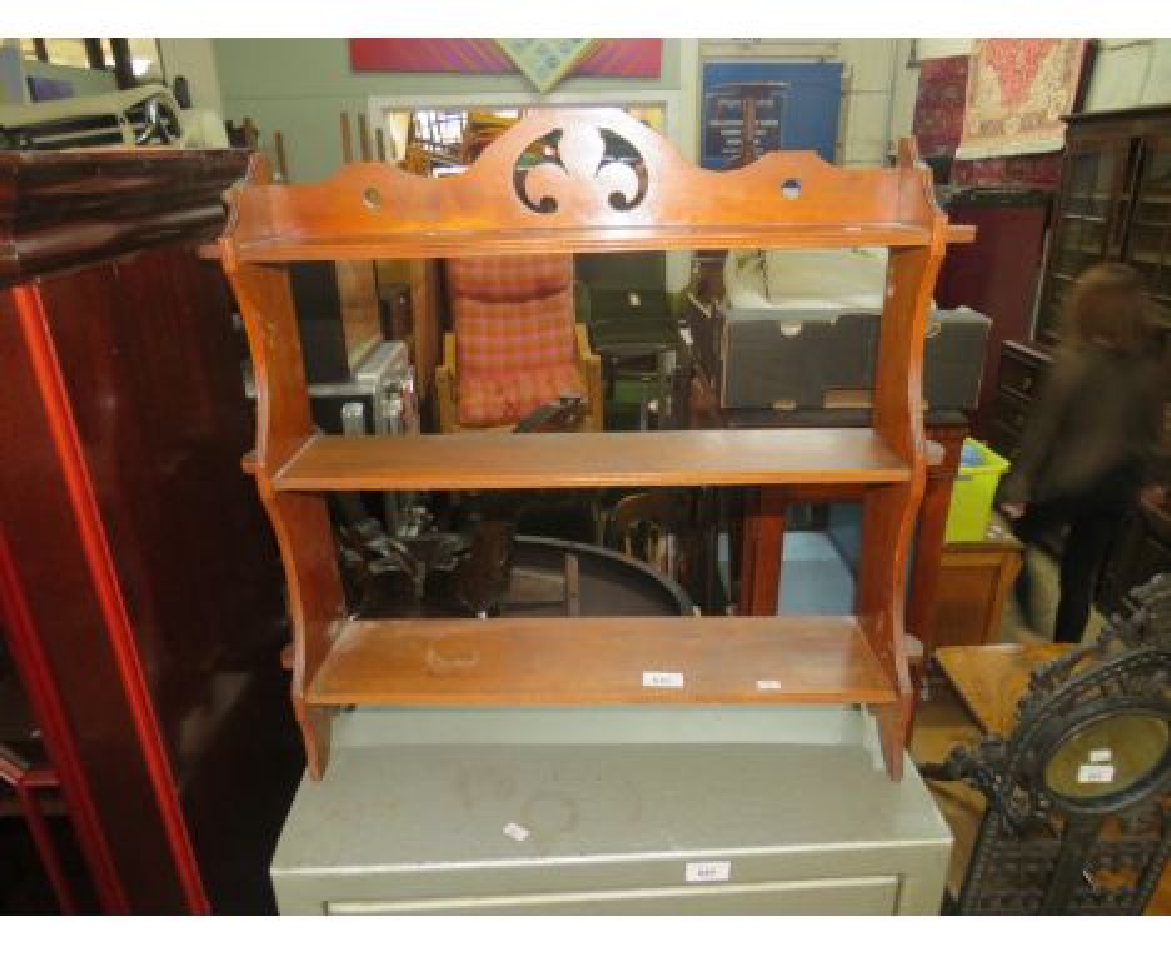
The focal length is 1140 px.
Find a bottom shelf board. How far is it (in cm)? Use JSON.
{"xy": [601, 661], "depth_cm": 91.5}
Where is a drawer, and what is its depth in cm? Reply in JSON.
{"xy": [661, 902], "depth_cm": 84.1}
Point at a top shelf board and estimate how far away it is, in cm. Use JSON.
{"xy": [589, 201], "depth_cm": 78.9}
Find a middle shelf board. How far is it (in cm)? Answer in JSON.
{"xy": [594, 459], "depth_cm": 85.2}
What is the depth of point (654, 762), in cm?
91.7
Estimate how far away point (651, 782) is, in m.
0.896
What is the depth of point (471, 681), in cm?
89.0
